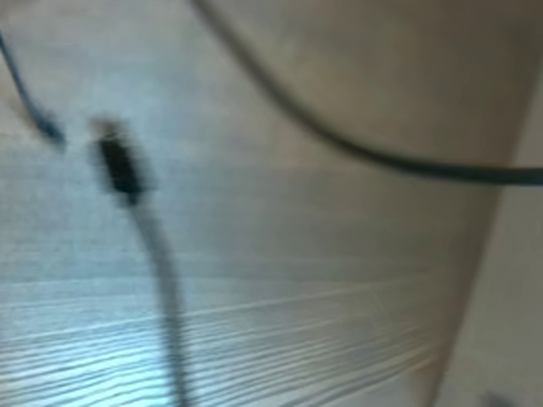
**I want to know how far the spot at pixel x=137, y=398 is from the camera. Don't use digits.**
forty-five centimetres

**Depth ordering question: the spot at pixel x=122, y=273 in front of the spot at pixel x=226, y=368 relative to the camera?**
yes

**Which of the spot at pixel x=318, y=178 or the spot at pixel x=417, y=335 is the shorter distance from the camera?**
the spot at pixel x=318, y=178

